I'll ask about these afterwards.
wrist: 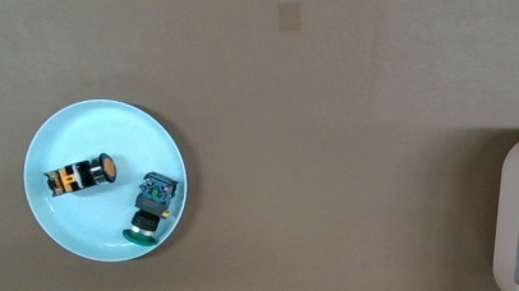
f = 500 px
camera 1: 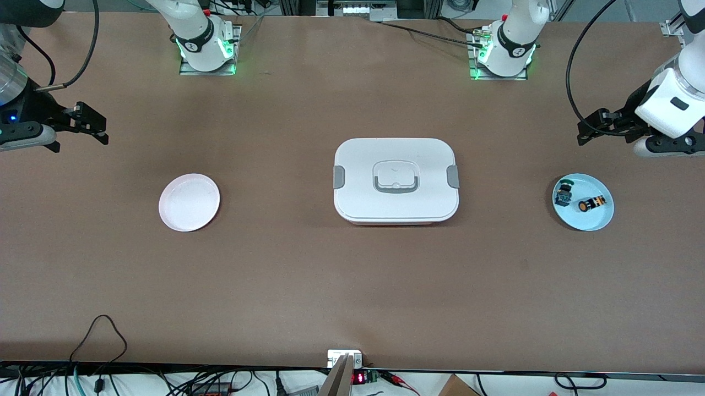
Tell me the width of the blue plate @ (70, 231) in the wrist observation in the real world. That'd be about 19 centimetres.
